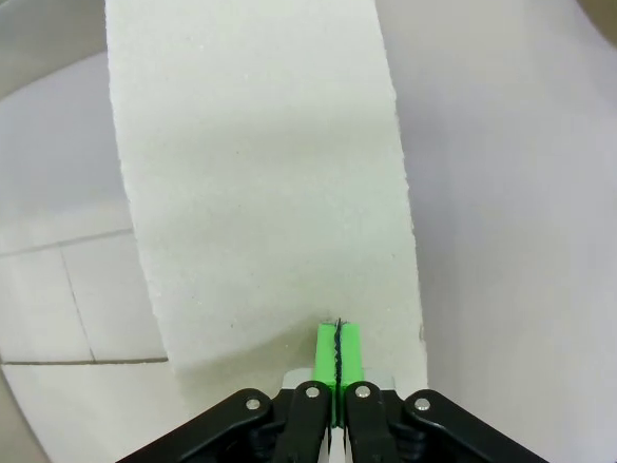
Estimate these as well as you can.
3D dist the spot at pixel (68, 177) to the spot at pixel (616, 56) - 41 cm
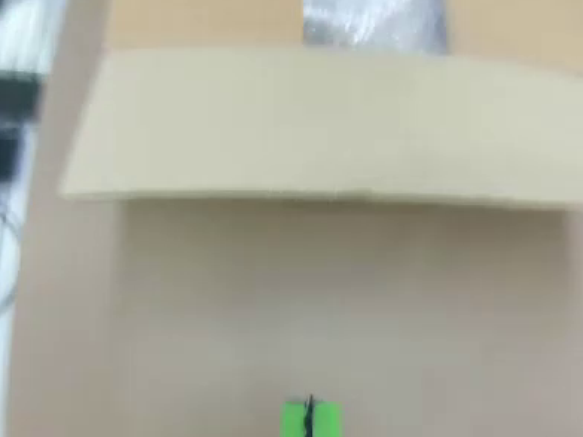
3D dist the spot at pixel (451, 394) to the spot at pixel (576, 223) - 19 cm
